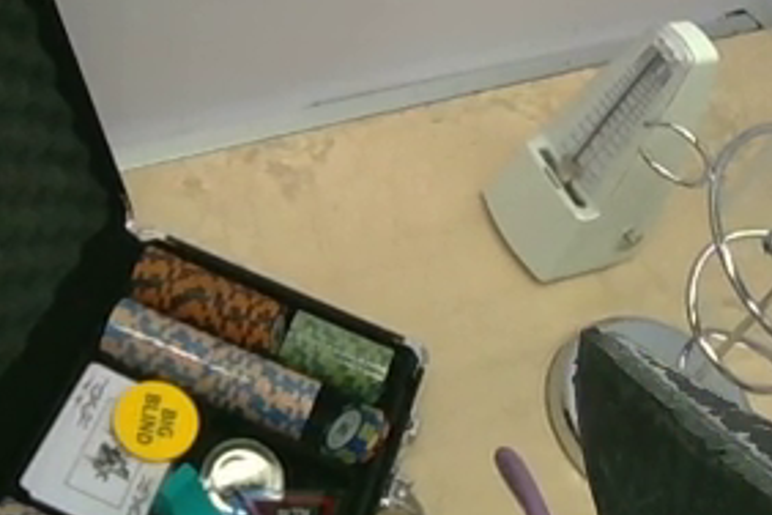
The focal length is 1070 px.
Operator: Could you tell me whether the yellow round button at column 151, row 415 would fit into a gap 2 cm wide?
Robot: Nope.
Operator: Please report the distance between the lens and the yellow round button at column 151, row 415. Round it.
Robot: Depth: 62 cm.
